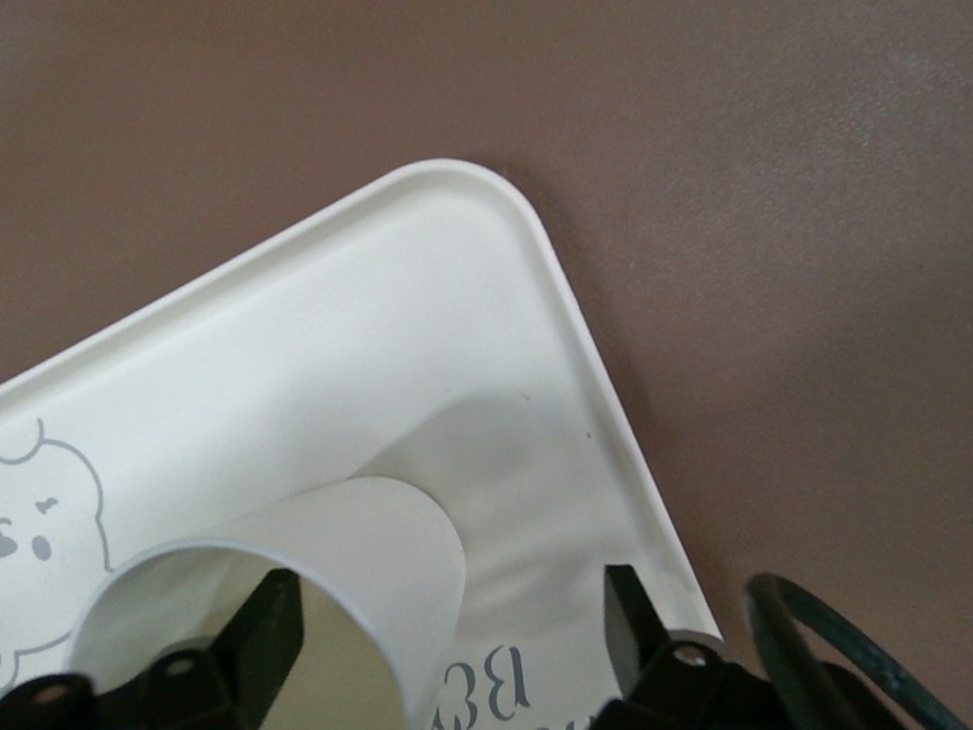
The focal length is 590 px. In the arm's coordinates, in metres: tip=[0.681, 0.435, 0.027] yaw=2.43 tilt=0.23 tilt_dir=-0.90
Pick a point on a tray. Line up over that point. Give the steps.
Tray: at (403, 338)
Spot straight below the gripper: (451, 581)
Error right in the picture ≈ -0.021 m
Error up in the picture ≈ 0.068 m
Picture right, in the arm's axes = (cos(yaw), sin(yaw)) = (cos(2.43), sin(2.43)) = (-0.757, 0.653)
Picture up, in the arm's axes = (-sin(yaw), cos(yaw)) = (-0.653, -0.757)
Move = error right × picture right + error up × picture up = -0.021 × (-0.757, 0.653) + 0.068 × (-0.653, -0.757) = (-0.029, -0.065) m
Goal = tip + move = (0.681, 0.435) + (-0.029, -0.065) = (0.652, 0.370) m
Distance to move = √((-0.029)² + (-0.065)²) = 0.071 m
Lined up already (within 0.02 m)? 0.071 ≥ 0.02, so no
